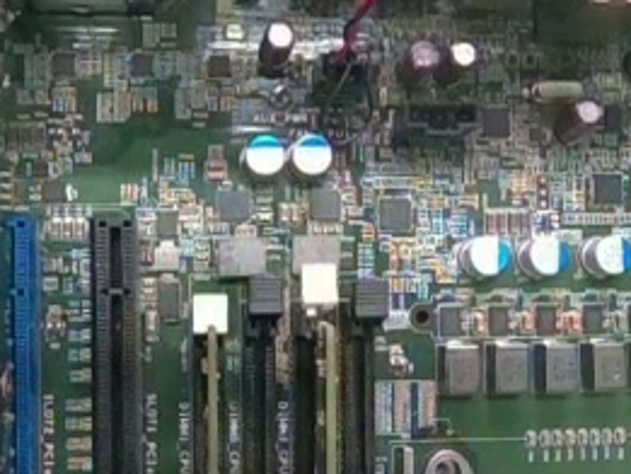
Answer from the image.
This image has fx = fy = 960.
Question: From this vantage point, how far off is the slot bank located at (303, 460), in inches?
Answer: 7.6 inches.

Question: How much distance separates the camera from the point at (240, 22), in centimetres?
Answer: 20.1 centimetres.

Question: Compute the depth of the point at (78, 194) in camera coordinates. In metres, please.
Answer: 0.194 metres.

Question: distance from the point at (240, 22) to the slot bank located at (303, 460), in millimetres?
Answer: 91 millimetres.

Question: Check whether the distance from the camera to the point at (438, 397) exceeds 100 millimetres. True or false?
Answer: True.

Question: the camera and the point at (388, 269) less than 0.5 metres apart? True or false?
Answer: True.

